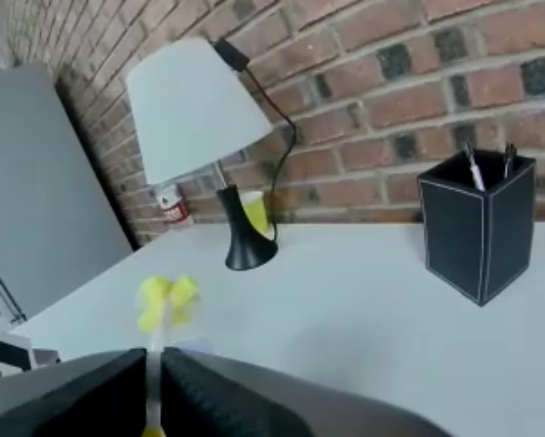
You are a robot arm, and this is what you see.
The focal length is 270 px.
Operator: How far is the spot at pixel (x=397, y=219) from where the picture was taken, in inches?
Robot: The camera is 18.6in from the spot at pixel (x=397, y=219).
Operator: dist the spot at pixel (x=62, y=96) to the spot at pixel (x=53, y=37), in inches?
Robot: Estimated: 10.1in.
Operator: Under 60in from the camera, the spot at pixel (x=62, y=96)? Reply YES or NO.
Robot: YES
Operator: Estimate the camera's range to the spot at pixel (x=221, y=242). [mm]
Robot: Looks like 595mm.
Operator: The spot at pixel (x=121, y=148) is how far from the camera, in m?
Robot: About 0.789m from the camera.
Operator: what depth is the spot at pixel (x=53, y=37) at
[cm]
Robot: About 66.2cm from the camera.
